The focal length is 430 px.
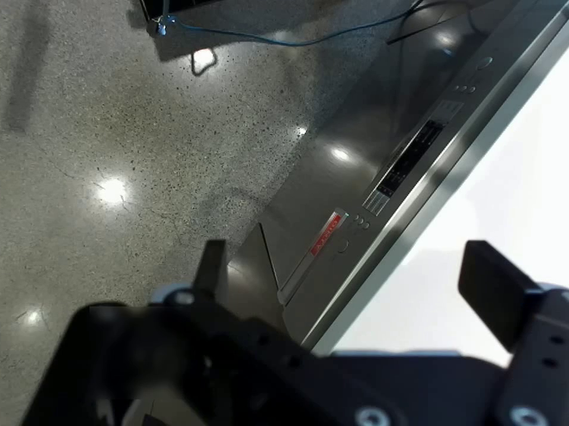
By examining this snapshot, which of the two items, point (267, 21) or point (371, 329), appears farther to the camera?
point (267, 21)

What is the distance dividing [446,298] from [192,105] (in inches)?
37.61

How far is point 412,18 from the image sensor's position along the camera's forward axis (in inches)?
44.50

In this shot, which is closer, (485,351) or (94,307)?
(94,307)

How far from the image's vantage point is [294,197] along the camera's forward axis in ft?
3.568

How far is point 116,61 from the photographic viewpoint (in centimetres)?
120.4

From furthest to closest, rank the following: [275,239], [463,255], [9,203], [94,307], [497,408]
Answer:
[9,203] → [275,239] → [463,255] → [94,307] → [497,408]

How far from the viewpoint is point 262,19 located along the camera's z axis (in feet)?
4.010

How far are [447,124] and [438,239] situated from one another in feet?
0.503

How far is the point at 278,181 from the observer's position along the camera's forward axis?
1.351m

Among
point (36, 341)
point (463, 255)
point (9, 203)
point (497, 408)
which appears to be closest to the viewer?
point (497, 408)

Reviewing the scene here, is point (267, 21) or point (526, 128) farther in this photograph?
point (267, 21)

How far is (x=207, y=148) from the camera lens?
4.258 feet

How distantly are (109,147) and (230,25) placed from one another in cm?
49.8

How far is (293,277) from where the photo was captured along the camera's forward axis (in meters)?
0.713

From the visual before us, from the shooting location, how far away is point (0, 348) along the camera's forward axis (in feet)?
4.535

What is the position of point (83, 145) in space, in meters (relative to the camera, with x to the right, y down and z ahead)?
(-0.592, -0.199, 1.252)

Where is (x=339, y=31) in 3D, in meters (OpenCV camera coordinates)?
(0.155, -0.521, 1.258)

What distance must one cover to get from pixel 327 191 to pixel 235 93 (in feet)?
1.771

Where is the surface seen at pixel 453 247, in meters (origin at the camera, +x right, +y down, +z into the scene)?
(0.197, 0.041, 0.524)

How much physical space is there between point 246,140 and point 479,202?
0.885 m

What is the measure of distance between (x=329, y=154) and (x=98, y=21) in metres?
0.741

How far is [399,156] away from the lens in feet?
2.014
